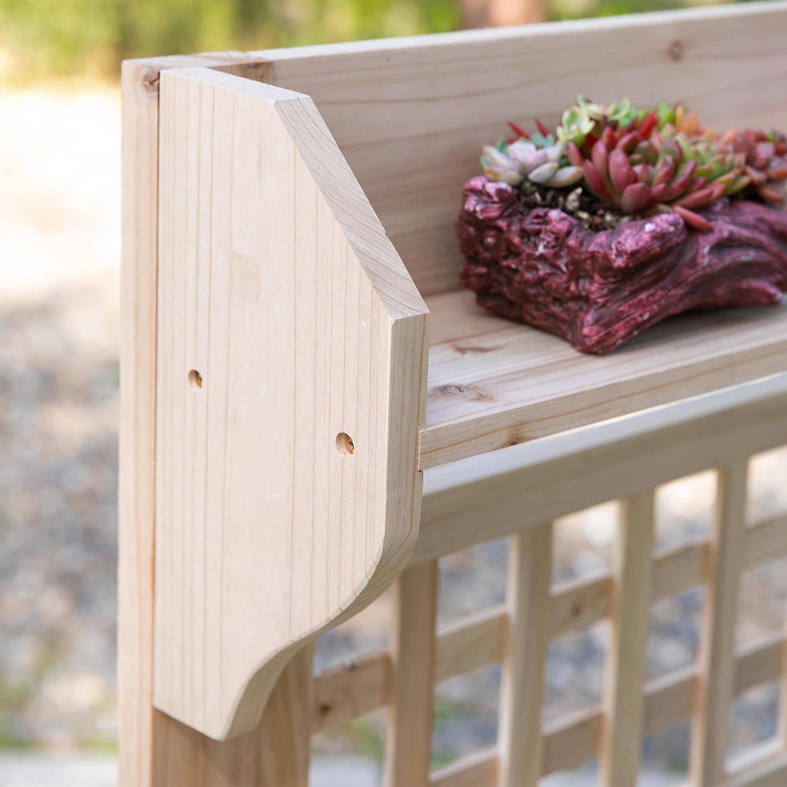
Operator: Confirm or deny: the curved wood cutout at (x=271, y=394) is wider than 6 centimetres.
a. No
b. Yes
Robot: b.
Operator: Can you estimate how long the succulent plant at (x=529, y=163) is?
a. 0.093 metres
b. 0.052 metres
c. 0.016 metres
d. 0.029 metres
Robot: b.
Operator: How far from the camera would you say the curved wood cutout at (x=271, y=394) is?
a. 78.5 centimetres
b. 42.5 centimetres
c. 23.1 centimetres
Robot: a.
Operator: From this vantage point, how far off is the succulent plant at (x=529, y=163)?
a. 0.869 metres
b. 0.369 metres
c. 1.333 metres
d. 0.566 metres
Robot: a.
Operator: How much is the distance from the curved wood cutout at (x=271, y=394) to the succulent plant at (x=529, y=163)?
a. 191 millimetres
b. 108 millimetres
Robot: a.
